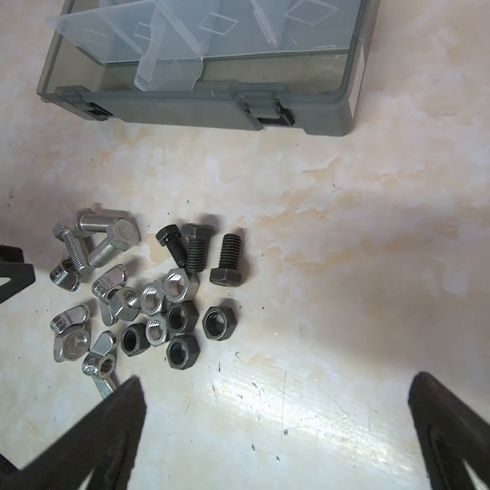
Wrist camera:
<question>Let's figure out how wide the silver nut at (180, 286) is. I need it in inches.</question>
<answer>~1.1 in</answer>
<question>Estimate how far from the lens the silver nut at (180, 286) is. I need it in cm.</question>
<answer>~22.1 cm</answer>
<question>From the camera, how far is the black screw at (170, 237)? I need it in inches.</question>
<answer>~8.6 in</answer>
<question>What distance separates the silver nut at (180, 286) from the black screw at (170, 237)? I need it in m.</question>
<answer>~0.038 m</answer>
